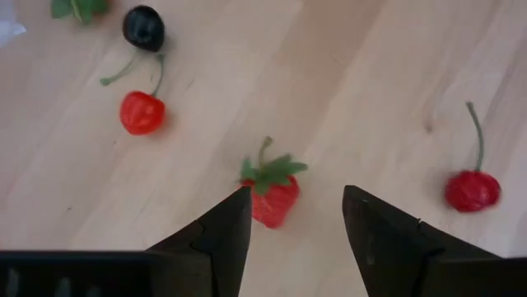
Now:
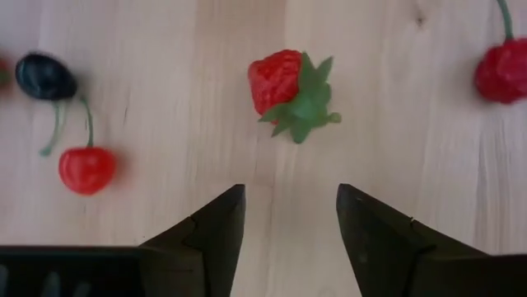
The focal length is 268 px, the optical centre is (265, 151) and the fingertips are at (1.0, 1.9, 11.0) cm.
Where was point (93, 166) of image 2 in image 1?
[149, 113]
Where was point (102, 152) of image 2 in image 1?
[161, 105]
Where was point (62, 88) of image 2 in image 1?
[152, 42]
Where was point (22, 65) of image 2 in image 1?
[135, 12]
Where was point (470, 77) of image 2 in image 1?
[444, 184]
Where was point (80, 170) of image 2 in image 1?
[138, 112]
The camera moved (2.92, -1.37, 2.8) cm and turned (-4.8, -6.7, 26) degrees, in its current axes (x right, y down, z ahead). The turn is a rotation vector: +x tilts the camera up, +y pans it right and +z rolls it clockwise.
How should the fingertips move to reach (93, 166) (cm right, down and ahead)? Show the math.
In image 1: (149, 113)
Lens distortion: small
Corrected for the turn = (149, 113) rotated by (4.8, 6.7, -26) degrees = (173, 139)
Parallax in x = 173 - 93 = 80 px
Pixels from centre = 173 - 265 = -92 px
Depth = (focal length * move right - pixels from centre * move ahead) / parallax = (268 * 2.92 - (-92) * 2.8) / 80 = (782.56 - (-257.6)) / 80 = 1040.16 / 80 = 13.0 cm
Right of the camera: about -8.5 cm
Down from the camera: about 0.7 cm
Offset = (right, down, depth) - fingertips = (-8.5, 0.7, 13.0) - (1.0, 1.9, 11.0) = (-9.5, -1.2, 2.0) cm
If I closed now, would that point be between the fingertips? no
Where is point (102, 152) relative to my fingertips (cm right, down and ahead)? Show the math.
In image 1: (161, 105)
Lens distortion: small
Corrected for the turn = (161, 105) rotated by (4.8, 6.7, -26) degrees = (180, 127)
Parallax in x = 180 - 102 = 78 px
Pixels from centre = 180 - 265 = -85 px
Depth = (focal length * move right - pixels from centre * move ahead) / parallax = (268 * 2.92 - (-85) * 2.8) / 78 = (782.56 - (-238)) / 78 = 1020.56 / 78 = 13.1 cm
Right of the camera = (x - centre x) * depth / focal length = (102 - 265) * 13.1 / 268 = -8.0 cm
Down from the camera = (y - centre y) * depth / focal length = (152 - 151) * 13.1 / 268 = 0.0 cm
Offset = (right, down, depth) - fingertips = (-8.0, 0.0, 13.1) - (1.0, 1.9, 11.0) = (-9.0, -1.9, 2.1) cm
If I closed now, would that point be between the fingertips? no
